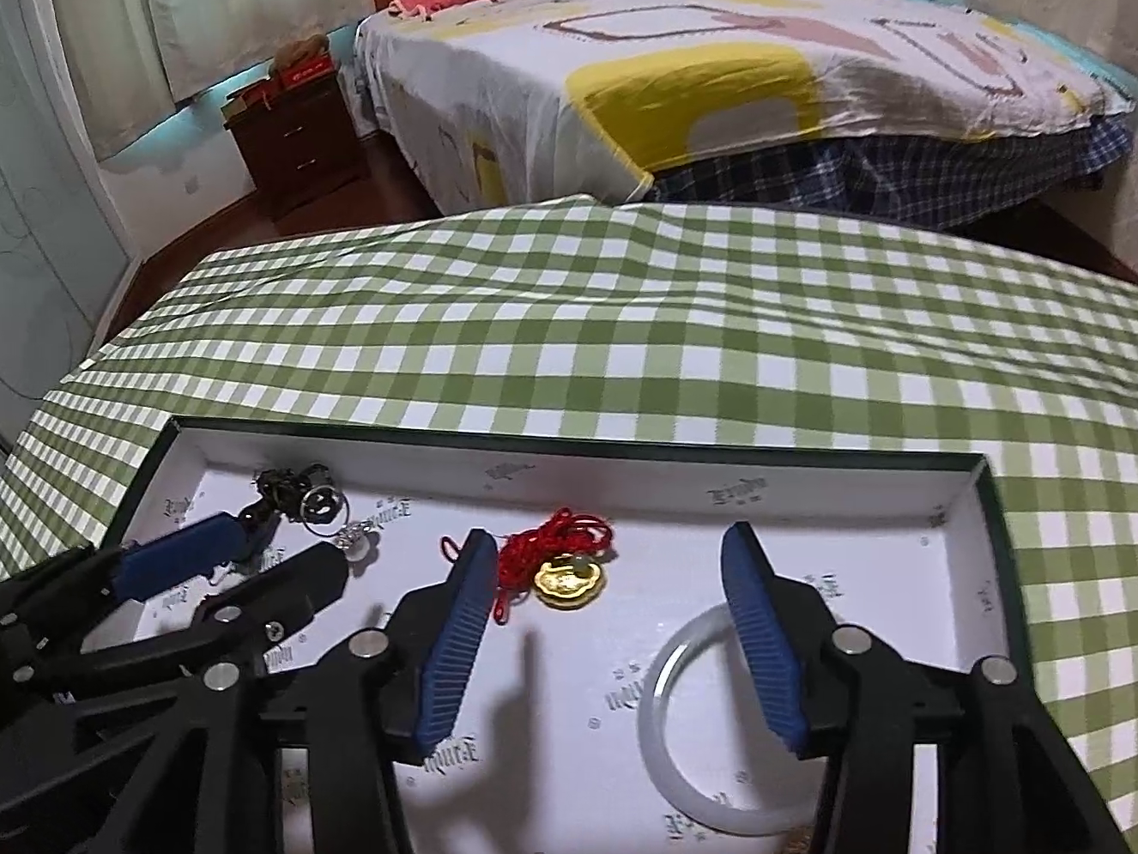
the gold pendant at pixel (572, 579), width
Answer in millimeters. Return JSON. Answer: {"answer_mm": 22}
Depth check: which is nearer the camera, the gold pendant at pixel (572, 579) or the tray? Return JSON. Answer: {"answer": "tray"}
